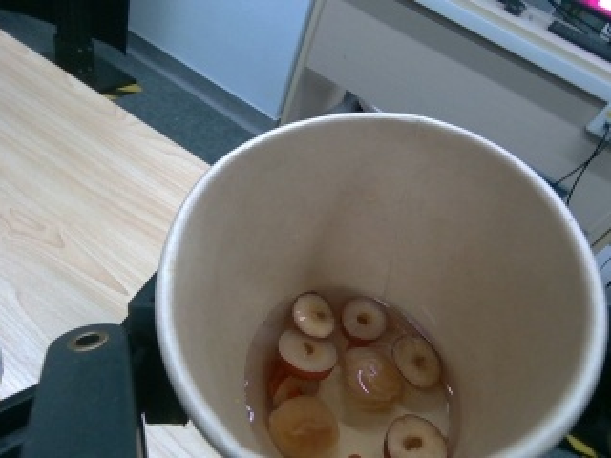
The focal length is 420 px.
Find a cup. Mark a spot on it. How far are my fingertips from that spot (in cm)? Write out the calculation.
Where the fingertips would meet: at (354, 253), depth: about 11.2 cm
Cup: at (377, 191), depth: about 11.4 cm
Ahead = object depth - fingertip depth = 11.4 - 11.2 = 0.2 cm
Right of the fingertips: about 0.6 cm
Down from the fingertips: about -1.7 cm
Total distance = sqrt(ahead^2 + right^2 + down^2) = sqrt(0.2^2 + 0.6^2 + (-1.7)^2) = 1.8 cm
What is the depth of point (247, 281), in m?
0.105
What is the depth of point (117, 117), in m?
0.492
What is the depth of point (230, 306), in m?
0.096
